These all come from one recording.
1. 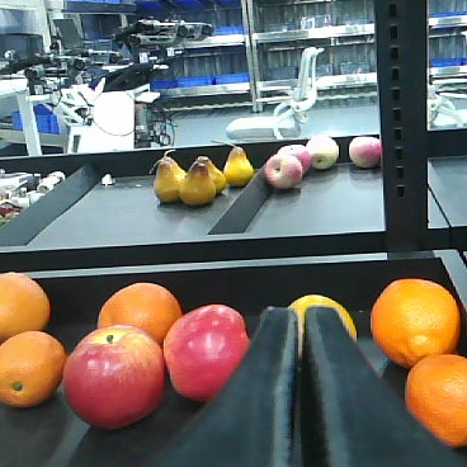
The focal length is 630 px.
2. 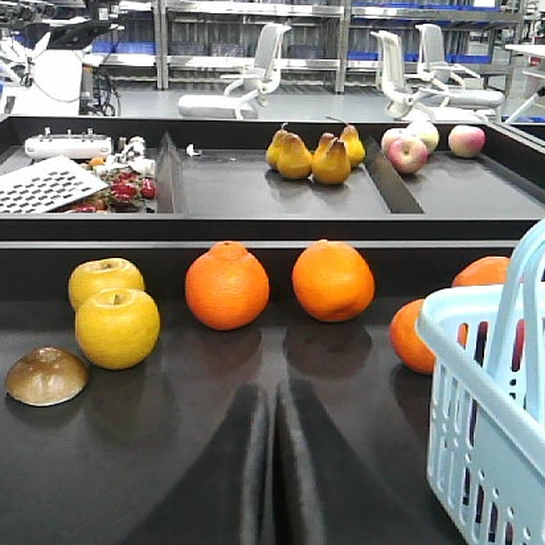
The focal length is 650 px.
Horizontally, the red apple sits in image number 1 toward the left.
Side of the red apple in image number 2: right.
